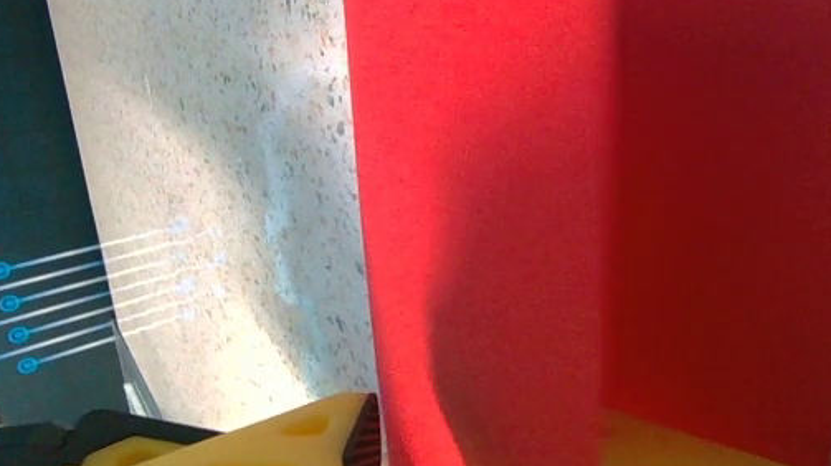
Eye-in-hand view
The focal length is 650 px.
How far apart are the fingertips and the red sheet seen at 742,90?
(A) 0.059 meters (B) 0.129 meters (C) 0.616 meters (D) 0.282 meters
Answer: A
